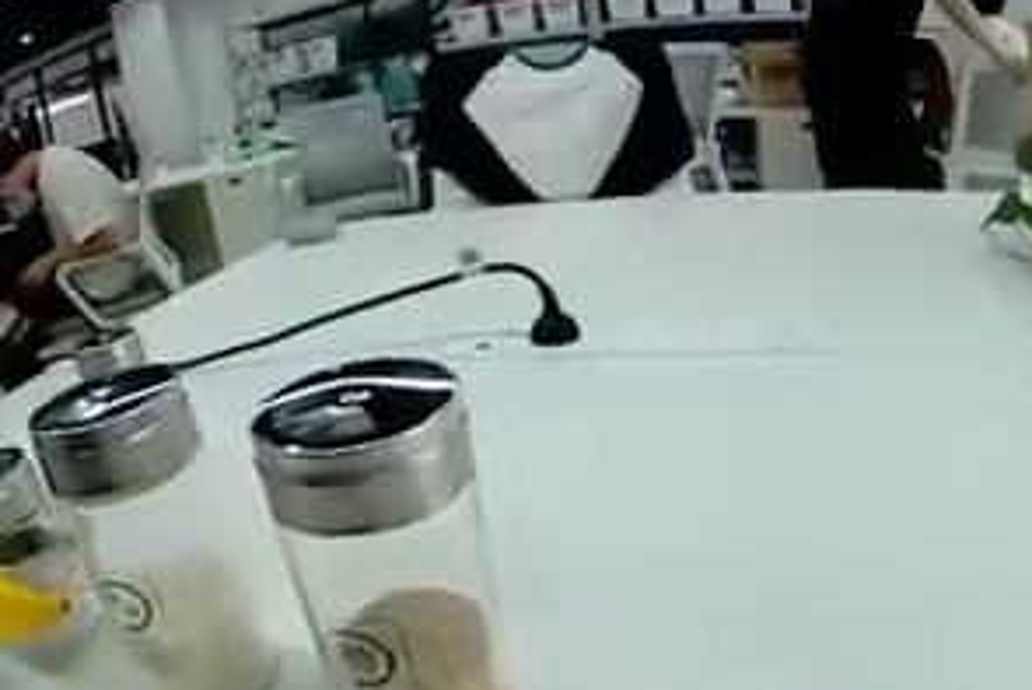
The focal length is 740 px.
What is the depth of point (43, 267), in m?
2.013
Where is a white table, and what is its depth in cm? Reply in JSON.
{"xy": [1009, 544], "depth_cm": 24.0}
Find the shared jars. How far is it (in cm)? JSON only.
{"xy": [376, 576], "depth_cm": 17.1}
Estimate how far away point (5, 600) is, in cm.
24.6
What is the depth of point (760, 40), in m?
3.951
